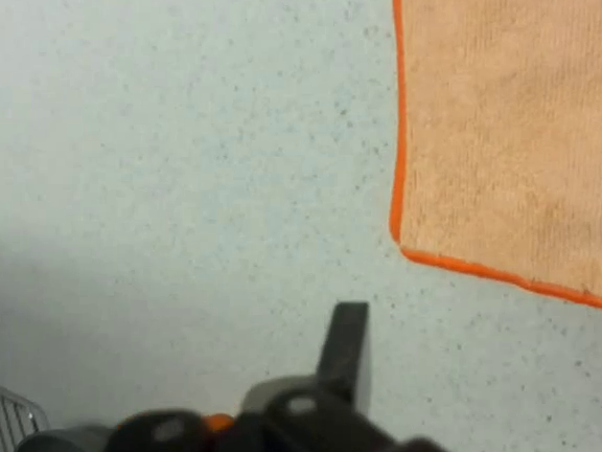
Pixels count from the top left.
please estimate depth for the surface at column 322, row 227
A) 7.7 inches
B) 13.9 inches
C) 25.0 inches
B)
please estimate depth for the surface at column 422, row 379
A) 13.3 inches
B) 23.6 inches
A)
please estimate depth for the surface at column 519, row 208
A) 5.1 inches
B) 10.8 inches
B)
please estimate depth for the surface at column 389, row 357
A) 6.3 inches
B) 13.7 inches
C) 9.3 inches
B)
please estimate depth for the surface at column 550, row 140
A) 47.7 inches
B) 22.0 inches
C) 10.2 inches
C)
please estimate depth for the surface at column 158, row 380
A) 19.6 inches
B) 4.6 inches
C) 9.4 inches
A)
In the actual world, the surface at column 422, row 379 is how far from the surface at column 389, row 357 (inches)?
0.8 inches.
